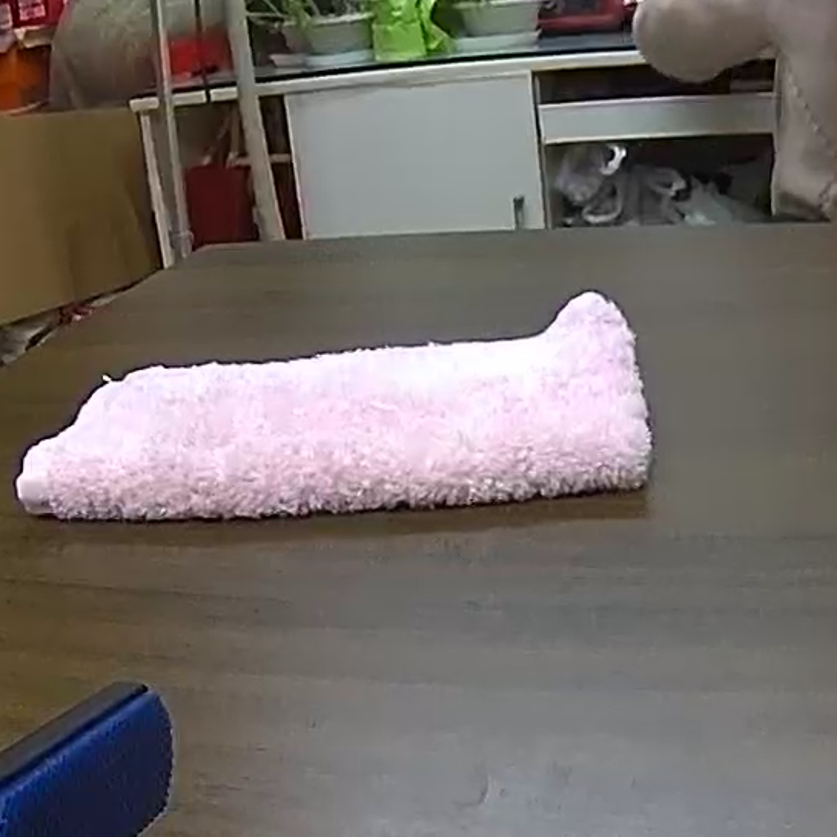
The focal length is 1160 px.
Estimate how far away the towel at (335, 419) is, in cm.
46.5
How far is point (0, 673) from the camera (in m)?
0.32
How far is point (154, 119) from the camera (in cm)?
182.5
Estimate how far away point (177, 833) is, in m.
0.25
